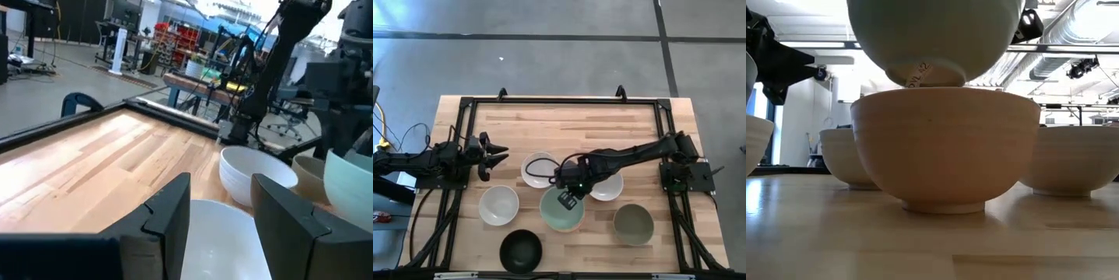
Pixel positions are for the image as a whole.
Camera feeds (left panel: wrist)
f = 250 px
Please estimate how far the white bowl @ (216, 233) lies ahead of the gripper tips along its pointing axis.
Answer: I'd say 15.7 centimetres.
